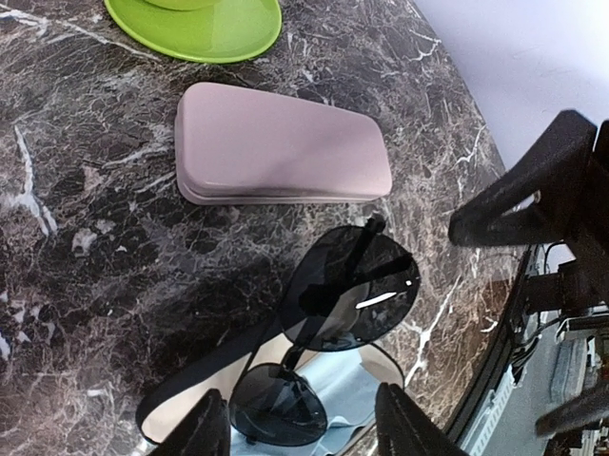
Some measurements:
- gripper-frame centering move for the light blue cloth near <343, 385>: 3 cm right and 9 cm down
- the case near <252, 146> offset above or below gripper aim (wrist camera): 6 cm up
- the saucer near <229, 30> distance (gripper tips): 25 cm
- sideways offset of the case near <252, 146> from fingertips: 3 cm left
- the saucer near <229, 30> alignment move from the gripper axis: 6 cm left and 14 cm up
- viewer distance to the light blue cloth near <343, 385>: 20 cm
